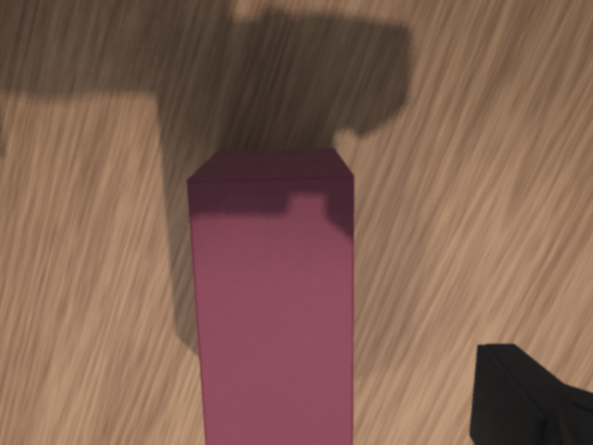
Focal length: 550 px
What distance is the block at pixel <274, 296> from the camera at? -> around 13.8 cm
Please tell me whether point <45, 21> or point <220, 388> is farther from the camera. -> point <45, 21>
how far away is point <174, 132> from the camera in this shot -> around 18.5 cm
